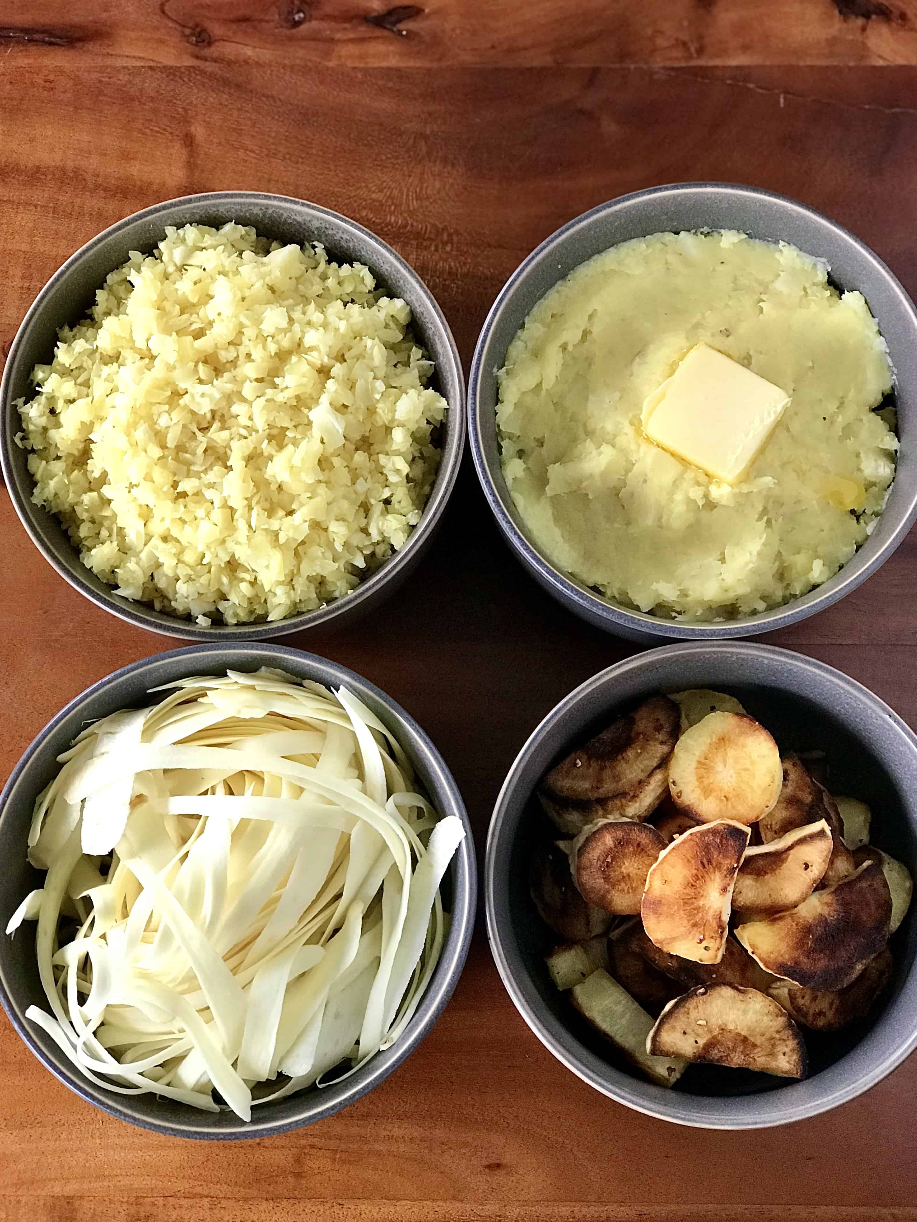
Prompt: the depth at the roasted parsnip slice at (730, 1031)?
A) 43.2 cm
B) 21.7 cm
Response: A)

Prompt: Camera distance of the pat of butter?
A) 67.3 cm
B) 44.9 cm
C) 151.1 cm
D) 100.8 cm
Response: B)

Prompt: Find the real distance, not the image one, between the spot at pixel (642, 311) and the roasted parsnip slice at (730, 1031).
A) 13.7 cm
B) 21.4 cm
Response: B)

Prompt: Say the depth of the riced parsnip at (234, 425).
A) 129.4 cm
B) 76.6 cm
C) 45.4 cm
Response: C)

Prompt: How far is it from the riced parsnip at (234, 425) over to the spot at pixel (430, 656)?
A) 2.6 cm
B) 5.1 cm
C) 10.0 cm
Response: C)

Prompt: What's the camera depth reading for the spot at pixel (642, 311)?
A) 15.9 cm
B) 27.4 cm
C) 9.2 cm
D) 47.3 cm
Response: D)

